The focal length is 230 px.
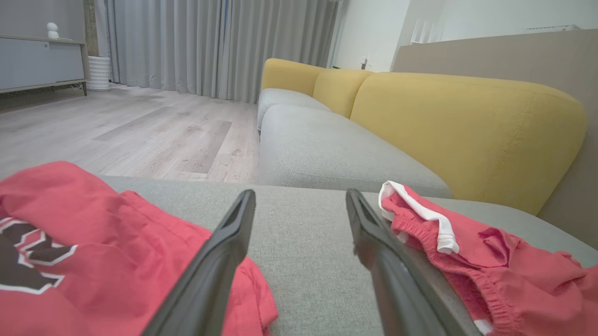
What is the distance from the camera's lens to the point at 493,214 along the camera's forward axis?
1.619ft

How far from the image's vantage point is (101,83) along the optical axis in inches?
95.35

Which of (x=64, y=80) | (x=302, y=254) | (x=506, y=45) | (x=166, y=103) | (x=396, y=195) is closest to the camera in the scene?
(x=302, y=254)

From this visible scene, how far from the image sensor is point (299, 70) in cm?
258.2

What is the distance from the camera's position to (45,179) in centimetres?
18.9

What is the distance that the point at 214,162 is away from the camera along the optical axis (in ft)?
4.320

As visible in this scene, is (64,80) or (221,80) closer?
(64,80)

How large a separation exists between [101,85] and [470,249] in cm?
333.8

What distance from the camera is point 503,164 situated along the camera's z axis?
24.98 inches

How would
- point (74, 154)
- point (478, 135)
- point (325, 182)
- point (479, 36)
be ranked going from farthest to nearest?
point (479, 36) → point (74, 154) → point (478, 135) → point (325, 182)

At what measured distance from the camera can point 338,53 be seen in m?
2.946

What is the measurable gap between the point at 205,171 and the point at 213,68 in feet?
8.347

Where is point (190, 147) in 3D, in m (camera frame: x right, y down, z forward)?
(-0.694, -0.132, 1.465)

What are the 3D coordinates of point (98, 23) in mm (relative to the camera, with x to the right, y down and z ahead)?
(-2393, -1736, 2668)

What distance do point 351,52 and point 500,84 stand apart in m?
2.083

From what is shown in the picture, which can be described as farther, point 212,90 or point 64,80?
point 212,90

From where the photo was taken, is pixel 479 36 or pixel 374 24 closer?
pixel 479 36

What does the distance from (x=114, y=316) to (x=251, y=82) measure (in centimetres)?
352.9

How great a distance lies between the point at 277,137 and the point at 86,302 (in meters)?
0.746

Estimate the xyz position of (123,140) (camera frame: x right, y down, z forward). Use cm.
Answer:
(-106.0, -16.6, 136.4)

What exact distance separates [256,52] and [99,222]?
3495 mm

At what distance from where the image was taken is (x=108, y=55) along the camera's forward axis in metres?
2.871

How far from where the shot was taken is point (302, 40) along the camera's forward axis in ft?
10.669
